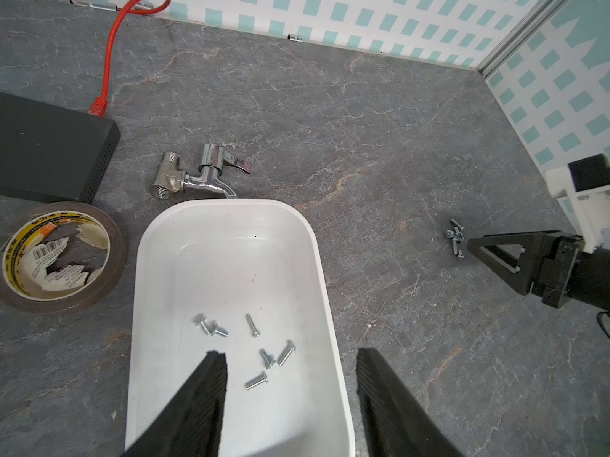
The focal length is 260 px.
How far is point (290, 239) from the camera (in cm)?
29.0
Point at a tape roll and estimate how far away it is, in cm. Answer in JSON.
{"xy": [19, 292], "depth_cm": 21.5}
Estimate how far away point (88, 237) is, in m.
0.25
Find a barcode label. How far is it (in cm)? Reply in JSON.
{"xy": [42, 251], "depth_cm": 24.1}
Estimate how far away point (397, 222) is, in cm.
38.9
